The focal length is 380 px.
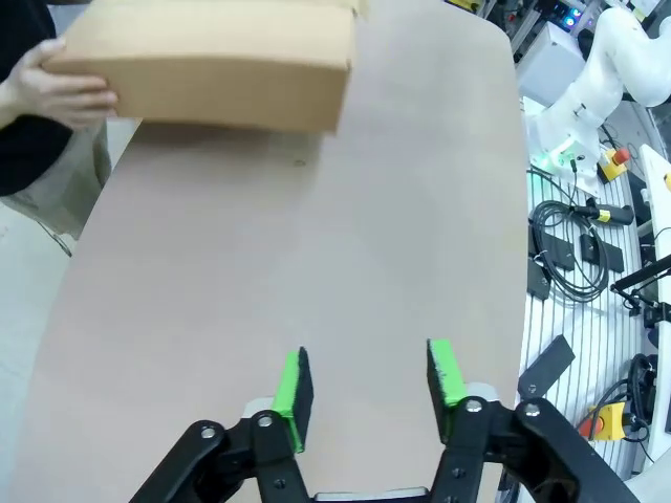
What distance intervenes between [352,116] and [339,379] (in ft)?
1.221

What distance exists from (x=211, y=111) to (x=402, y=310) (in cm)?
32.2

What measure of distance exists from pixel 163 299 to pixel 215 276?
68 mm

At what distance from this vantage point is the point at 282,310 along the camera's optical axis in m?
0.427

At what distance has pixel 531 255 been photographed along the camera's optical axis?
690 millimetres

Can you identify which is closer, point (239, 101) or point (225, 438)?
point (225, 438)

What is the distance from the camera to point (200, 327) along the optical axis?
0.403 meters

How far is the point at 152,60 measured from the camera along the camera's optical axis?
0.315 metres

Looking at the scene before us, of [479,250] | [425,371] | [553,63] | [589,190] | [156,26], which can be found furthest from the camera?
[553,63]

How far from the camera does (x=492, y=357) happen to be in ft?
1.491

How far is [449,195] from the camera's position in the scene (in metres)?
0.525

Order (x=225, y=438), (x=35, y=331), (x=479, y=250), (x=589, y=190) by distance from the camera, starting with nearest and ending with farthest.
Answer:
(x=225, y=438) < (x=479, y=250) < (x=589, y=190) < (x=35, y=331)

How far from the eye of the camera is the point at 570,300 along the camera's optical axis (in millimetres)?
683

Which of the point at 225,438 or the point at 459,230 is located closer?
the point at 225,438

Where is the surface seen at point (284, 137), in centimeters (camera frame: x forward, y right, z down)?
(50.8, -6.7, -16.4)

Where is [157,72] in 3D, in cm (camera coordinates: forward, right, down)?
(33.0, -18.0, -18.8)

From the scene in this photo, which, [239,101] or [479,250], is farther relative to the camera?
[479,250]

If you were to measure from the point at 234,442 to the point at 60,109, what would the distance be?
42.0 cm

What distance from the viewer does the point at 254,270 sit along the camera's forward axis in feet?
1.434

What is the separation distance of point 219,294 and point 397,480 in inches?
11.76

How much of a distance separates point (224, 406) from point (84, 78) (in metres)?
0.391

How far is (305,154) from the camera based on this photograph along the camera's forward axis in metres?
0.505

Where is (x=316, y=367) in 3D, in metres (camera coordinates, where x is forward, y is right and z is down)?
(0.412, -0.019, 0.125)
